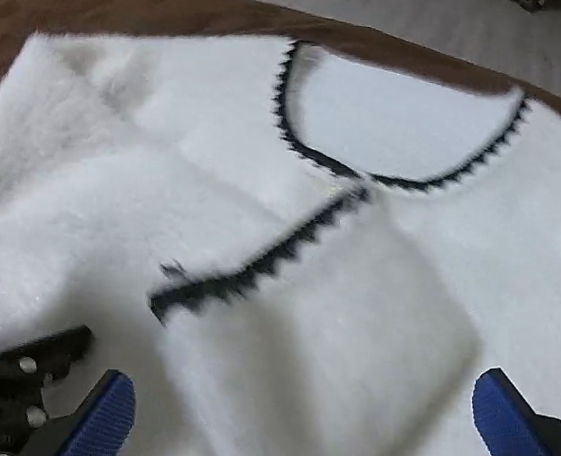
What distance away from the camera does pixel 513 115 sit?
0.243 meters

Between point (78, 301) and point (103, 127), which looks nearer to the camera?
point (78, 301)

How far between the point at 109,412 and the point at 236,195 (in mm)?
150

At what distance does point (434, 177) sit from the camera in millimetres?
232

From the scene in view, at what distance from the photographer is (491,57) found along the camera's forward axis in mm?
1054

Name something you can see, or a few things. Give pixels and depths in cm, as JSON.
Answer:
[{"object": "grey floor", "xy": [554, 20], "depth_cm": 121.5}]

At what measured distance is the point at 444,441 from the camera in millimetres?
156

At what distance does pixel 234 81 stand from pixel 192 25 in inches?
4.30

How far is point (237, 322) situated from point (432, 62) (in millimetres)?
261

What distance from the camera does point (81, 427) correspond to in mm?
80

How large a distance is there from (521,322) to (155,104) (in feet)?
0.824

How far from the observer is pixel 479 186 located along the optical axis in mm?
226

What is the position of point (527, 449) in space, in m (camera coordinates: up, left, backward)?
(-0.046, -0.051, -0.072)

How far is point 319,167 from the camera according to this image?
235mm

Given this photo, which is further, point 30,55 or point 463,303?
point 30,55

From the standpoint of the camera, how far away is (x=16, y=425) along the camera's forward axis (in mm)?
114

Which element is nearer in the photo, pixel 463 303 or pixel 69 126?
pixel 463 303

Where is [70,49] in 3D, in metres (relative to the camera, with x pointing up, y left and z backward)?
(0.137, 0.161, -0.288)
